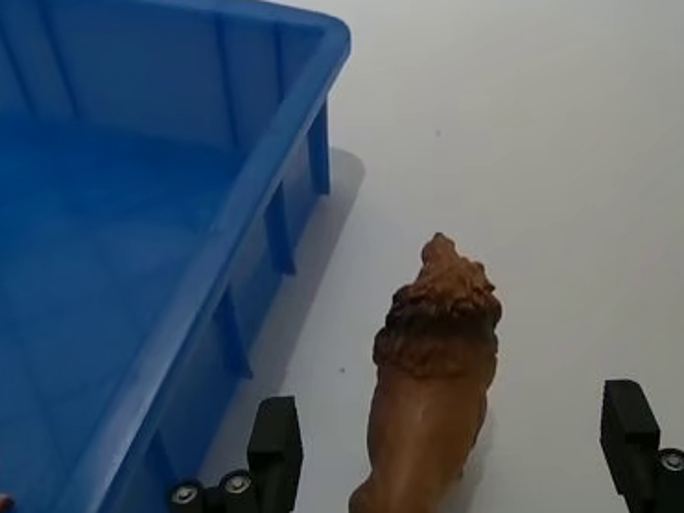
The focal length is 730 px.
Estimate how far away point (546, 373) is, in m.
0.262
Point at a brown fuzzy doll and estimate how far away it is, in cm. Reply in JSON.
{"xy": [428, 399], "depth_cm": 18.6}
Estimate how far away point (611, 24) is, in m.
0.430
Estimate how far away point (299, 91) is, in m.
0.244
